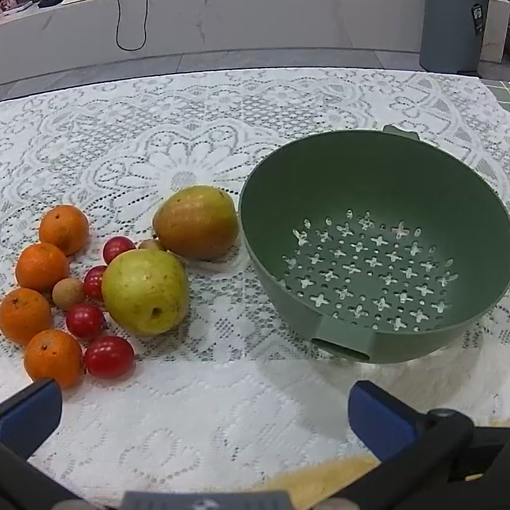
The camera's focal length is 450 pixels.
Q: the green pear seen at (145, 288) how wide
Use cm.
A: 6.3
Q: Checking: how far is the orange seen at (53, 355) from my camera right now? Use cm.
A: 29.3
